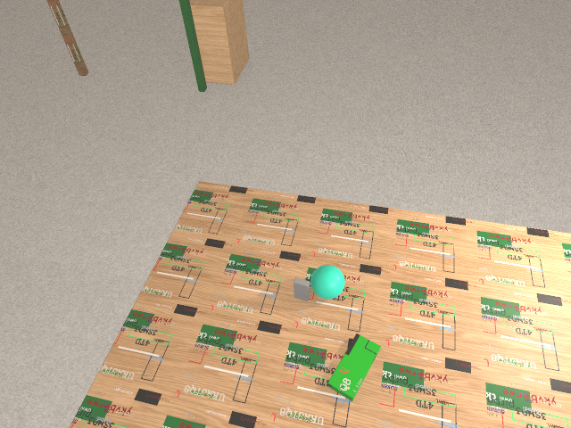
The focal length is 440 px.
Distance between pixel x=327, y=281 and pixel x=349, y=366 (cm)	16
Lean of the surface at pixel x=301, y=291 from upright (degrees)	0
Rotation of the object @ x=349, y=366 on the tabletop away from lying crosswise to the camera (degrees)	57
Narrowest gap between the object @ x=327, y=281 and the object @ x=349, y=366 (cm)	8
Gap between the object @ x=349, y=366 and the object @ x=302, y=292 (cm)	12
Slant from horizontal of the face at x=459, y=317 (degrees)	0
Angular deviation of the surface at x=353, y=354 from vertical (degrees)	90
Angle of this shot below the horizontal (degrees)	48
